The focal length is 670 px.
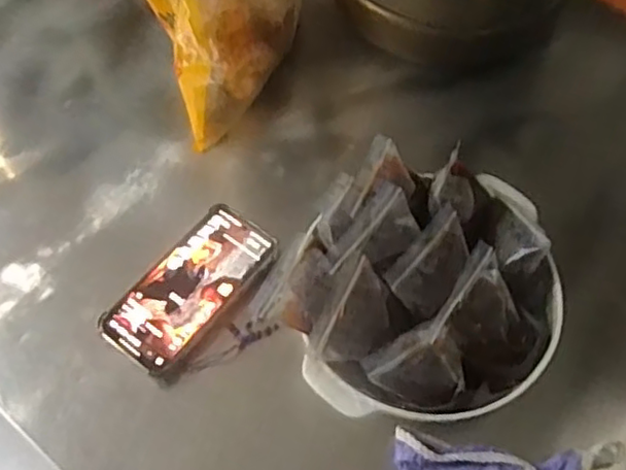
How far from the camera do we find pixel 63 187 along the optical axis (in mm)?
668

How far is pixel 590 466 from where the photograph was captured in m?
0.502

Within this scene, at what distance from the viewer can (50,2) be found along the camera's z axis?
82.1 cm

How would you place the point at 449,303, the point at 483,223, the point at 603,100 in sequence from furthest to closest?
the point at 603,100 → the point at 483,223 → the point at 449,303

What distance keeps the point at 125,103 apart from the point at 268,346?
0.319m

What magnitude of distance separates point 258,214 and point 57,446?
0.259 metres

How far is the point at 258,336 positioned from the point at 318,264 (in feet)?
0.288

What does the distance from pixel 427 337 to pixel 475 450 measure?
99 mm

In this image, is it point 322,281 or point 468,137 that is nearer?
point 322,281

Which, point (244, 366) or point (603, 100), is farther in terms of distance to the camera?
point (603, 100)

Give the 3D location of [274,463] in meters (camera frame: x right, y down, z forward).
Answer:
(-0.031, 0.183, 0.542)

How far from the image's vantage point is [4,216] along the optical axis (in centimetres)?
65.1

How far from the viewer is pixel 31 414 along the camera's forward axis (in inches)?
21.88

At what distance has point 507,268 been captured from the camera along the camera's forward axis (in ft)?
1.811

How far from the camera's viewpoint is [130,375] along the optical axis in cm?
57.4

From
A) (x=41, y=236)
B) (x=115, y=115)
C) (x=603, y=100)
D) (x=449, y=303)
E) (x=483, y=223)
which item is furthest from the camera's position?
(x=603, y=100)

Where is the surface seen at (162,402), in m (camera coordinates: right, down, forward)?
(-0.126, 0.140, 0.566)

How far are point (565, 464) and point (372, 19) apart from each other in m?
0.452

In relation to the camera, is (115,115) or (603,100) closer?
(115,115)

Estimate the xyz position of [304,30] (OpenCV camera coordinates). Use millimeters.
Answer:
(-10, -248, 816)

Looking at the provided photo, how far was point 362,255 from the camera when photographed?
0.536 metres

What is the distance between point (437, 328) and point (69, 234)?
0.358 metres

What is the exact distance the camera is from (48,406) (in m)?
0.562
